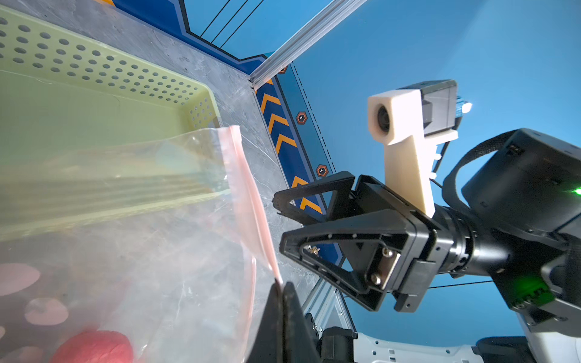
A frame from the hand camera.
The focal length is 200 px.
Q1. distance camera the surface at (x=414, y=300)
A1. Approximately 14.0 cm.

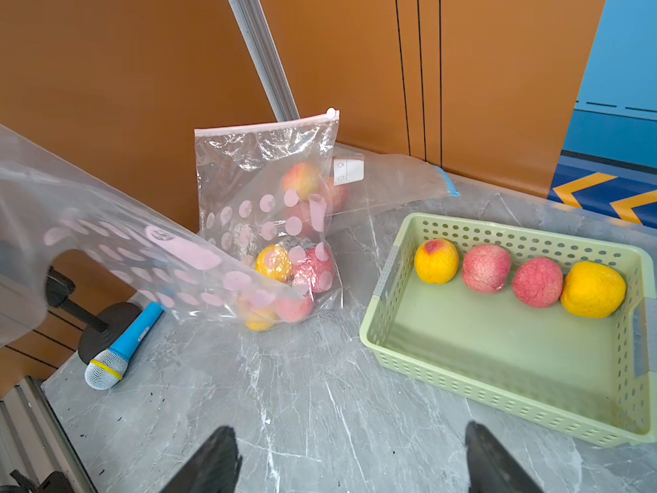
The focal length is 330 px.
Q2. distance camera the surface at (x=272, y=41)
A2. Approximately 74.6 cm.

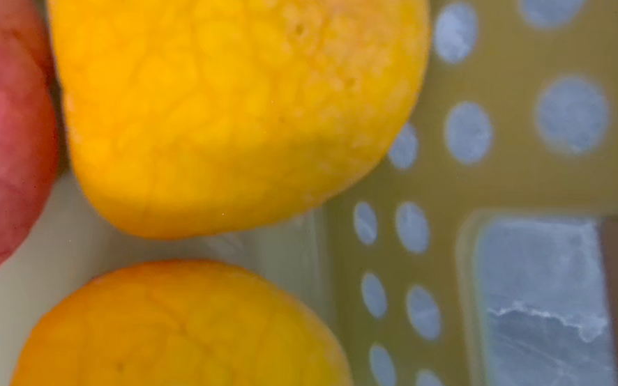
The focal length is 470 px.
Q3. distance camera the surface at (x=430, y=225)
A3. Approximately 9.0 cm.

